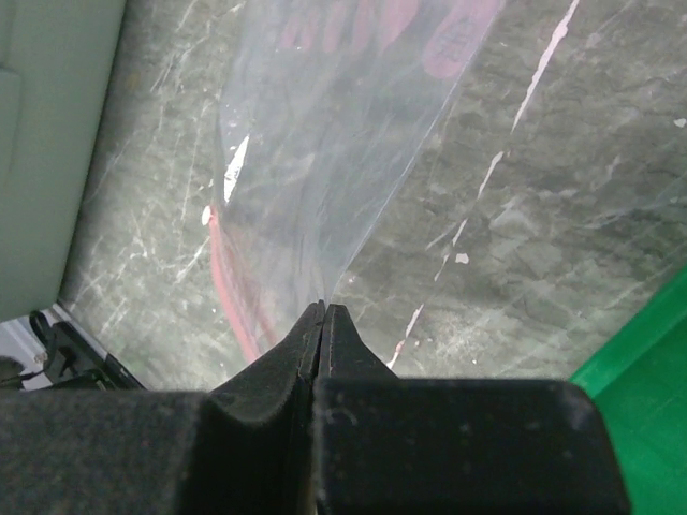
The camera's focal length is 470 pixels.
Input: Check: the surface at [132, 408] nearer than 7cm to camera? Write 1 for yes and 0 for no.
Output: 1
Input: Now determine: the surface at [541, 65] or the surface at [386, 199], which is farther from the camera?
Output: the surface at [386, 199]
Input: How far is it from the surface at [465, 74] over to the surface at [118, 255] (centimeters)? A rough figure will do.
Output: about 35cm
